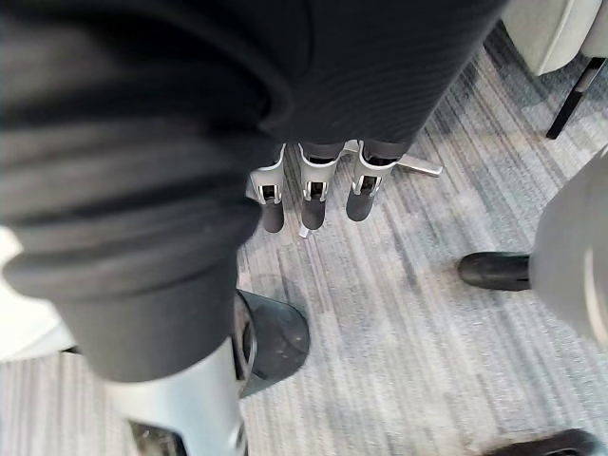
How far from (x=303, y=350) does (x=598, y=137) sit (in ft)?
2.211

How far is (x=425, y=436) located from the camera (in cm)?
53.0

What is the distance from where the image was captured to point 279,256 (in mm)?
746

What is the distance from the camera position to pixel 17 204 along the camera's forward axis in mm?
40

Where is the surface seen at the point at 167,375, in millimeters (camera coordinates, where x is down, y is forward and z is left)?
(27, 56, 25)

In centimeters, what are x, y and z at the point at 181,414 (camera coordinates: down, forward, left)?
(3.5, 5.8, 2.3)

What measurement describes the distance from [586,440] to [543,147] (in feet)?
1.619

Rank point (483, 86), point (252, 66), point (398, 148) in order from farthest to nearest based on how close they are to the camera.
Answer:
point (483, 86) > point (398, 148) > point (252, 66)

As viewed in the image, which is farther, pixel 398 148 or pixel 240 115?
pixel 398 148

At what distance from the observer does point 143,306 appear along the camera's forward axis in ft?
0.167

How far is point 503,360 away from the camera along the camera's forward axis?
1.635 feet

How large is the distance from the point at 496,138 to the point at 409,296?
36.4 cm

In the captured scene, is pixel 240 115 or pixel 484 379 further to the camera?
pixel 484 379

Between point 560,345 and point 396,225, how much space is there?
13.35 inches

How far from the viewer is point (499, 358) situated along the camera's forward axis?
1.649ft

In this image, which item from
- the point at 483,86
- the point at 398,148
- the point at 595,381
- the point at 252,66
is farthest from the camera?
the point at 483,86

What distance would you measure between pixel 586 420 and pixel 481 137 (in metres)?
0.524

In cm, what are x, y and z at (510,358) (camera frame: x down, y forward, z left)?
(20.7, 49.5, -37.3)

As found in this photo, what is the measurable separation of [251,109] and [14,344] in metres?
0.804

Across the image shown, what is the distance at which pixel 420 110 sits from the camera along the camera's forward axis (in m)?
0.072

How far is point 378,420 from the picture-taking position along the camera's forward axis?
22.41 inches

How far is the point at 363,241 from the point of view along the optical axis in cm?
65.0
